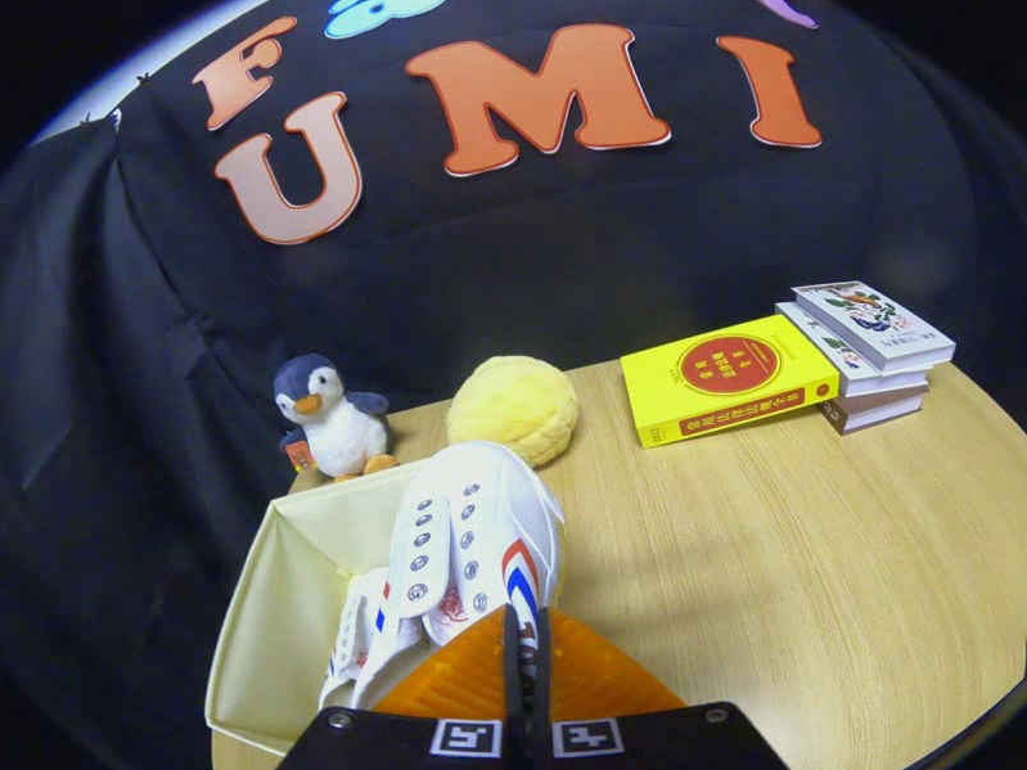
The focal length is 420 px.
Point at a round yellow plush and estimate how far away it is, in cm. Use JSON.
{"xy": [516, 408], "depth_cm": 47.7}
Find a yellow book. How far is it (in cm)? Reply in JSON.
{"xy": [721, 378], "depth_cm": 49.5}
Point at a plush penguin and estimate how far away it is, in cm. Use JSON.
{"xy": [338, 417], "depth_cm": 55.8}
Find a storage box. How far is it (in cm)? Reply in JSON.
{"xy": [321, 543], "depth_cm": 38.0}
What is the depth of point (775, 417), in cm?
49.0
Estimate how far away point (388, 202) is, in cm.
58.6
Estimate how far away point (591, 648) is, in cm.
11.0
